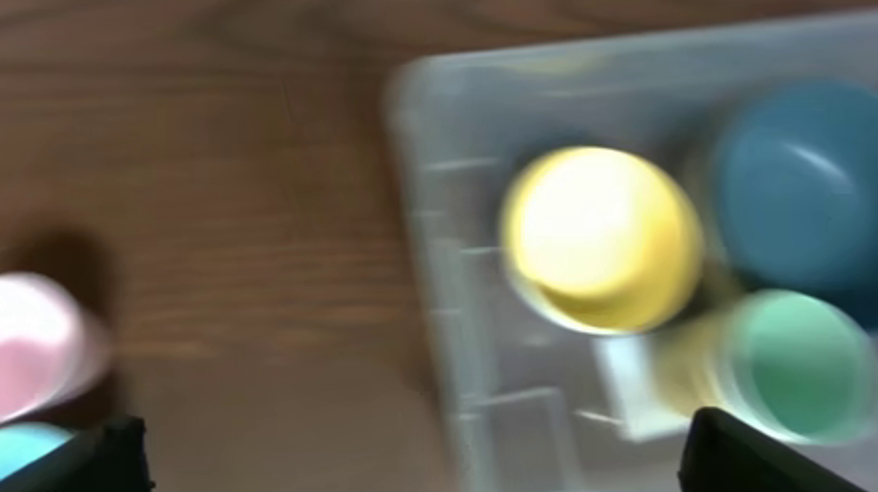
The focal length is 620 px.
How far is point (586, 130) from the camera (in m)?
0.448
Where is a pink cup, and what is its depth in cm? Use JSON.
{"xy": [8, 354], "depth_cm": 36.8}
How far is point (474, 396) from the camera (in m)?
0.426
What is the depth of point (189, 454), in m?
0.400
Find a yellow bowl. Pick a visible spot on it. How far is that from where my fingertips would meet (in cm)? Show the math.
Where the fingertips would meet: pixel (396, 443), depth ≈ 9.5 cm
Yellow bowl: pixel (599, 221), depth ≈ 43.5 cm
Ahead = object depth - fingertip depth = 43.5 - 9.5 = 34.0 cm
Right of the fingertips ≈ 13.9 cm
Down from the fingertips ≈ -3.7 cm
Straight-line distance = sqrt(ahead^2 + right^2 + down^2) = sqrt(34.0^2 + 13.9^2 + (-3.7)^2) = 36.9 cm
